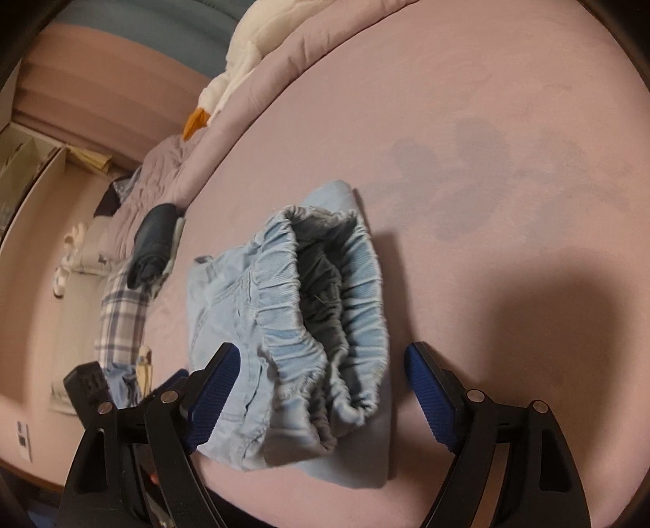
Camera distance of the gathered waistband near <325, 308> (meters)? Looks like 0.134 m.
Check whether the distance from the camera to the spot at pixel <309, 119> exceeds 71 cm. no
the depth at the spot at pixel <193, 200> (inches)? Somewhere near 28.0 in.
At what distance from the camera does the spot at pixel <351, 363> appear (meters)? Somewhere near 0.120 m.
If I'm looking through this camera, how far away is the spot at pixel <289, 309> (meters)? Maybe 0.106 m.
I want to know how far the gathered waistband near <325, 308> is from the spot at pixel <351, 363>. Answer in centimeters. Around 3.2 cm, point to point.
